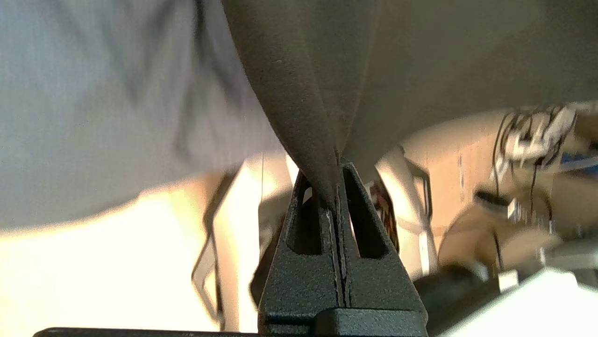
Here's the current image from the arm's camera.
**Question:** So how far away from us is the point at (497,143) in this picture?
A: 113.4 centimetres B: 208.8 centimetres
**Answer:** A

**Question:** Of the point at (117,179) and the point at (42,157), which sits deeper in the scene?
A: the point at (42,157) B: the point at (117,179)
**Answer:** B

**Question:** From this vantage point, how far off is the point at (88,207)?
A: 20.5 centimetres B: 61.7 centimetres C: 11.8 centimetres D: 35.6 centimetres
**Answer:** A

